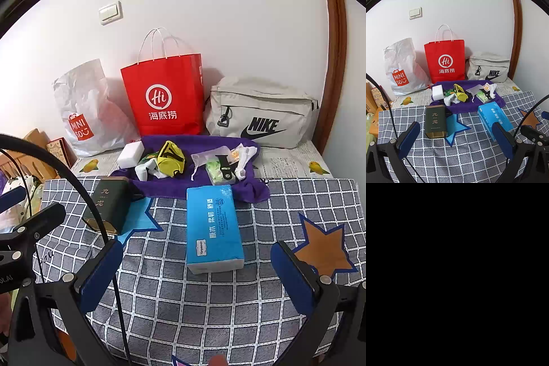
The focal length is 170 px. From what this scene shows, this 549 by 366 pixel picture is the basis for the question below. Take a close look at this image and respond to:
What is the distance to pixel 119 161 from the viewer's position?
0.433 meters

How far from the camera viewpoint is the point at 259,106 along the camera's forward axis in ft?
1.421

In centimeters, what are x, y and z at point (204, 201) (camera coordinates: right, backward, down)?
(3.8, -31.1, 3.4)

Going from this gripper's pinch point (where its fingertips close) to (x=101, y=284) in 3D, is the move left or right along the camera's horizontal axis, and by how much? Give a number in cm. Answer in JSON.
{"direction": "left", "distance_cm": 5.4}

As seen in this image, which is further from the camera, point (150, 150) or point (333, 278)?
point (150, 150)

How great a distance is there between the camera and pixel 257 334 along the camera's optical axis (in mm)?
169

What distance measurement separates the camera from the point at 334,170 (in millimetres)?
515

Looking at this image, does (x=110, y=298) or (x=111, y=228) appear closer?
(x=110, y=298)

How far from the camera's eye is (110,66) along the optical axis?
1.729ft

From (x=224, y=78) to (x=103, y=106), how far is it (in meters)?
0.389

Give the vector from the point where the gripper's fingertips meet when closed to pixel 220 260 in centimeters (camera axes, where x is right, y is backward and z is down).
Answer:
(4.3, -10.6, 7.1)

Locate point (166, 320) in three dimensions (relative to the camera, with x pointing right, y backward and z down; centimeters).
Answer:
(-3.3, -22.1, 22.6)

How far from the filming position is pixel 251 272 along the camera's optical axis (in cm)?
25.3

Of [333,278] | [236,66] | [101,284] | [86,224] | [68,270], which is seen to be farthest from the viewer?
[236,66]

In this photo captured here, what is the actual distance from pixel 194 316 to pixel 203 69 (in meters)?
0.685

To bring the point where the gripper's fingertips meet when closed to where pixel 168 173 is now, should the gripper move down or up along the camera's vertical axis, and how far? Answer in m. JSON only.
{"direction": "up", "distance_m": 0.065}

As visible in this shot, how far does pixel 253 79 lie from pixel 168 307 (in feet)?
2.036

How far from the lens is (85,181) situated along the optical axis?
1.552 feet

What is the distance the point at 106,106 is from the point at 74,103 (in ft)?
0.367

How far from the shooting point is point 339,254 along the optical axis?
8.78 inches

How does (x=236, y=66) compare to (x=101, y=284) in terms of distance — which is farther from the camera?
(x=236, y=66)

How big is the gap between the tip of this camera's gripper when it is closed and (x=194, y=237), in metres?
0.145

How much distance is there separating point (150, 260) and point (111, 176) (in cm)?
21.8

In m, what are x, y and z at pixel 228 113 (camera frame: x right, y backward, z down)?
(0.129, -0.468, -0.206)

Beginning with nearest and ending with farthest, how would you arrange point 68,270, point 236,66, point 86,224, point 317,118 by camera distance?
point 68,270 → point 86,224 → point 236,66 → point 317,118

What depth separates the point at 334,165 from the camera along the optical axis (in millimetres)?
513

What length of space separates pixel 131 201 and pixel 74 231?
0.175 metres
